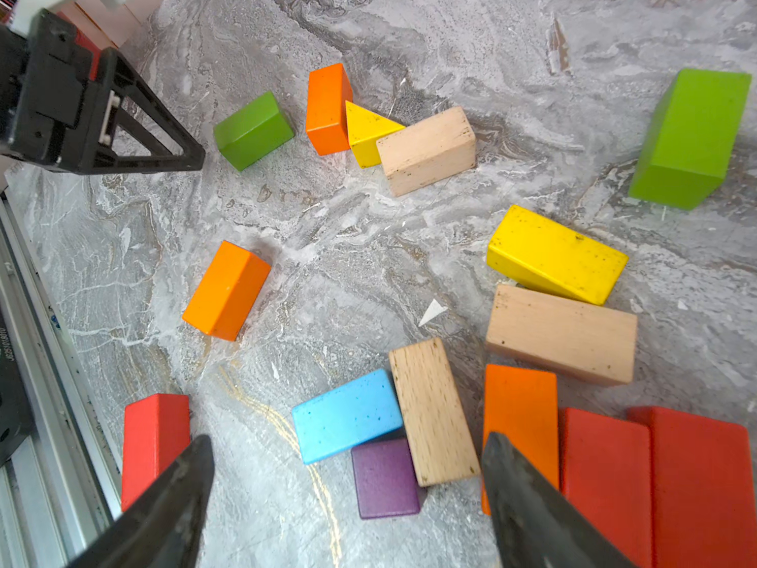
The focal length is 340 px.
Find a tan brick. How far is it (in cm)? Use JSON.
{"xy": [434, 414], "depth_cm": 16.6}
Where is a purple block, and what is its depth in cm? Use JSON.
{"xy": [385, 479], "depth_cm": 16.5}
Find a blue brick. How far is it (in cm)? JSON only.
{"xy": [347, 415], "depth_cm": 18.0}
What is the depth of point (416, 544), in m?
0.174
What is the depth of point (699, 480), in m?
0.129
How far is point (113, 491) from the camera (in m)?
0.257
